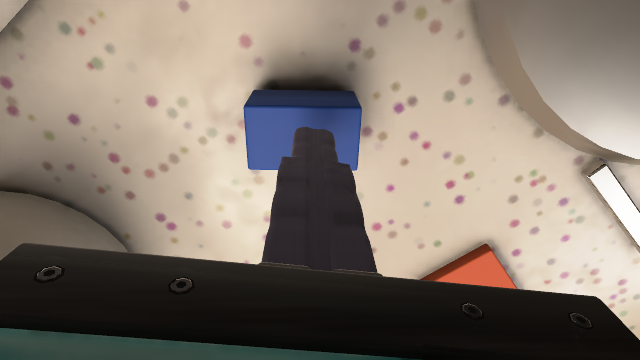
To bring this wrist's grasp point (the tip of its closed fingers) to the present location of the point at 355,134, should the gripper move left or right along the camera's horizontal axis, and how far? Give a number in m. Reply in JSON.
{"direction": "right", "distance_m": 0.028}

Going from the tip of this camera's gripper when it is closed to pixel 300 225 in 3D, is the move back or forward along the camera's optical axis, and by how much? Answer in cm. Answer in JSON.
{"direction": "back", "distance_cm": 9.5}

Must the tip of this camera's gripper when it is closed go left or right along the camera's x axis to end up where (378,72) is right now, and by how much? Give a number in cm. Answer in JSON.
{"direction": "right", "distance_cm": 4.7}

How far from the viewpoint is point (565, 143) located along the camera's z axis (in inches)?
11.51

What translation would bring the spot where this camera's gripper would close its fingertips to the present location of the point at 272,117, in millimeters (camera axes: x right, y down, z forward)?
(-26, -21, 23)

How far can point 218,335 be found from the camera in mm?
61

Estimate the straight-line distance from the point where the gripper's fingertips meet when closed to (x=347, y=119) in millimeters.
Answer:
39

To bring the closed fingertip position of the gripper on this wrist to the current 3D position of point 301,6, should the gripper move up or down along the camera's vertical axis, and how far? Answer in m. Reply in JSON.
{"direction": "up", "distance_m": 0.098}

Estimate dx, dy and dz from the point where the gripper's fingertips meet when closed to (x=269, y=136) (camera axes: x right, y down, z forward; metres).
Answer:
(-0.028, -0.010, 0.029)

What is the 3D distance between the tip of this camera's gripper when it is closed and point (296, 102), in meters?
0.044

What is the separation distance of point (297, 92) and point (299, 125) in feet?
0.125

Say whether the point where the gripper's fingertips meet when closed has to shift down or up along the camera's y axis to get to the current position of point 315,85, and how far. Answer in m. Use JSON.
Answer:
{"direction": "up", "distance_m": 0.051}

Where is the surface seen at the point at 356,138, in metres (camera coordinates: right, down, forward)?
(0.024, -0.027, 0.238)

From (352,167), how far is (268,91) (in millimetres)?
81

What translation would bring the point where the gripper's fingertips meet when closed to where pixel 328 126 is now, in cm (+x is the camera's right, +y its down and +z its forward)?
(1.0, -1.6, 2.7)

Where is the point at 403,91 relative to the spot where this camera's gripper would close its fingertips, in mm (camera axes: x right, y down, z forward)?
(66, -48, 63)

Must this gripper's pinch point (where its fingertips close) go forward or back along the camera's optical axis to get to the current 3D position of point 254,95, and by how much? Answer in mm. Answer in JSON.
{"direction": "forward", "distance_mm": 42}

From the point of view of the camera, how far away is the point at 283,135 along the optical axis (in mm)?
236

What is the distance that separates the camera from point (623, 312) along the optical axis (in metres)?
0.380

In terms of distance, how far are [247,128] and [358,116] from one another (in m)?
0.071
